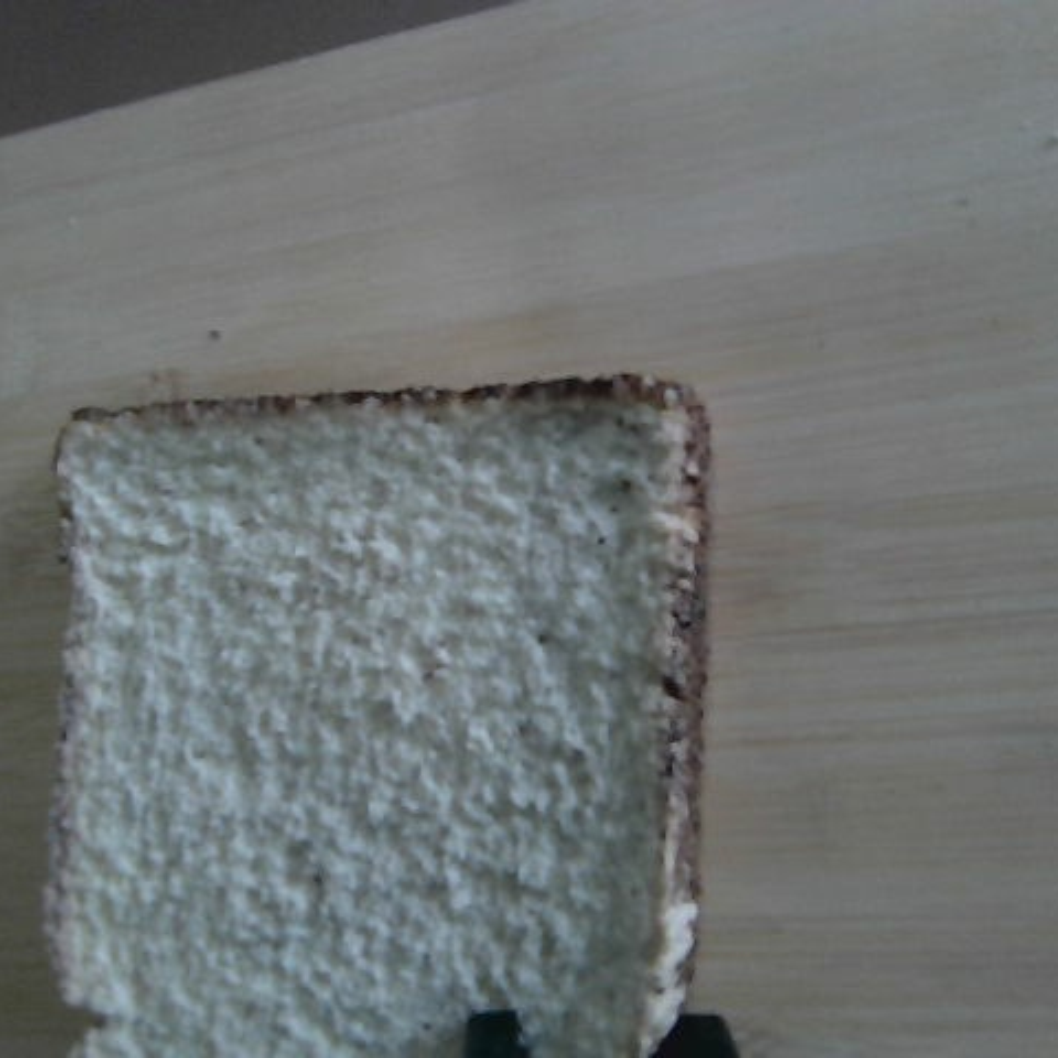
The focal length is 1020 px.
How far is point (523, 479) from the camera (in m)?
0.154
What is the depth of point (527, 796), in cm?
15.0
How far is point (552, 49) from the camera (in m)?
0.175
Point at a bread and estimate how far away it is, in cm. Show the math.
Location: (382, 704)
Edge pixels: (62, 717), (699, 717)
Size in the image = 699 - 62 = 637 px
True size ≈ 10.6 cm
Depth = focal length × true size / size in the image = 1020 × 10.6 / 637 = 17.0 cm
